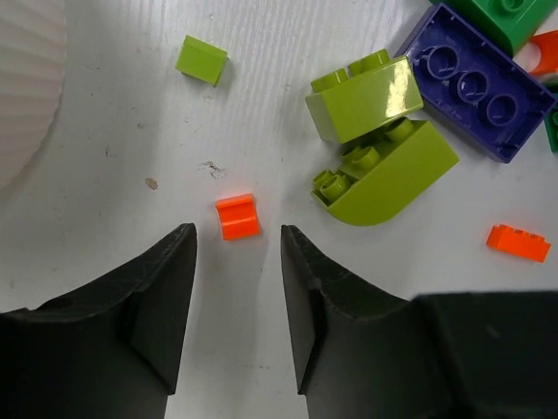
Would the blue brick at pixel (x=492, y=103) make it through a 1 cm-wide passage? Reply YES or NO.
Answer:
NO
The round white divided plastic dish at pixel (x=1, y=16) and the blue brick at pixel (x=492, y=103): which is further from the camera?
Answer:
blue brick
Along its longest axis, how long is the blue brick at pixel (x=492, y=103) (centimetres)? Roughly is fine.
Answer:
6
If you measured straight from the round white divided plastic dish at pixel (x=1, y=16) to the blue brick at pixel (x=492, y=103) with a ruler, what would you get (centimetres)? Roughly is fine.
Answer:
17
